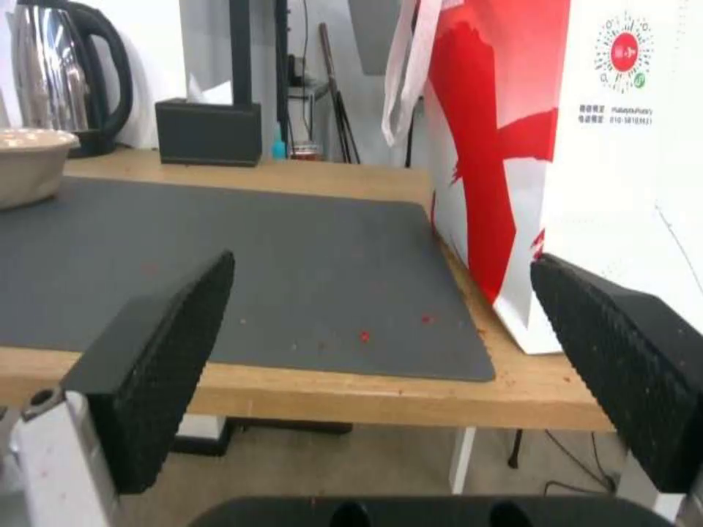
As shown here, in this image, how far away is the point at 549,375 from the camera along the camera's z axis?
0.977 ft

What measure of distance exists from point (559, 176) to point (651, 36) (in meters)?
0.096

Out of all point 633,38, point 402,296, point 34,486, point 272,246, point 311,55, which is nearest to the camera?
point 34,486

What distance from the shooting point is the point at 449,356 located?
309mm

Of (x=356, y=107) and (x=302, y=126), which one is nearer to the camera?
(x=302, y=126)

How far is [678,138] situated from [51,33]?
38.43 inches

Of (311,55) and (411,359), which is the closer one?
(411,359)

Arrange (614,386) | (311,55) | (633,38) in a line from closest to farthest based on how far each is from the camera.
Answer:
(614,386) < (633,38) < (311,55)

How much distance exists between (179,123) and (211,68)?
246 mm

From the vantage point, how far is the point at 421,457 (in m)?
1.295

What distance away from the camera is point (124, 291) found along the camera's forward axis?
1.157 ft

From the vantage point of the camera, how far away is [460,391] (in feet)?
0.916

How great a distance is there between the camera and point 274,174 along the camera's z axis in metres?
0.759

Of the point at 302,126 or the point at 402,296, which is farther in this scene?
the point at 302,126

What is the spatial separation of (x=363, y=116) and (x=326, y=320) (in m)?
2.770

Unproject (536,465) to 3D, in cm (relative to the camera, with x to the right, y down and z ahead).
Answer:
(65.6, 54.6, 130.2)

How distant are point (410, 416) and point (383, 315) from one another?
0.094 meters

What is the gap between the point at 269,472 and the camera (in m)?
1.180

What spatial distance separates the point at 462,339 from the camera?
329 millimetres

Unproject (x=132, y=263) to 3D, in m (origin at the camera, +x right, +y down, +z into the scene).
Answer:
(-0.247, -0.001, 0.397)

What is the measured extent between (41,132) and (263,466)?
930 millimetres

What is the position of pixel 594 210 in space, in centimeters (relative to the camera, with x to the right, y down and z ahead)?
(19.3, -3.3, 29.0)

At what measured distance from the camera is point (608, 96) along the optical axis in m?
0.274
